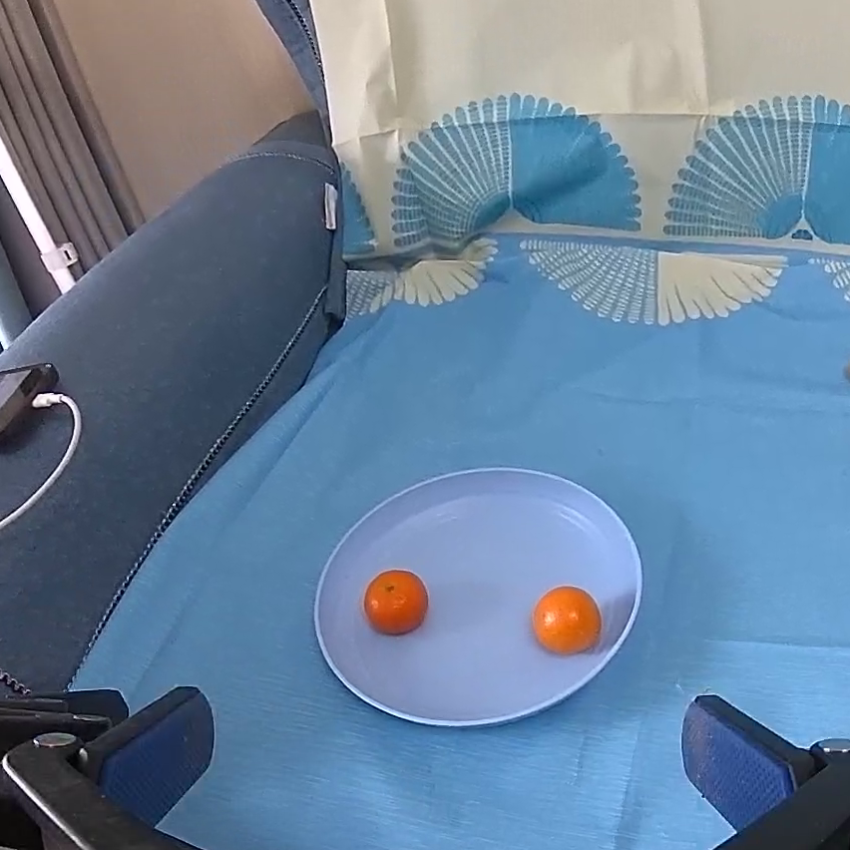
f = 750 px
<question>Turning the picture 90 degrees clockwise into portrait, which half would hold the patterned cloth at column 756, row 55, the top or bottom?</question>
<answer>Bottom.</answer>
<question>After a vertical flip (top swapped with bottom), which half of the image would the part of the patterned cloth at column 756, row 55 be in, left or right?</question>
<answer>Right.</answer>
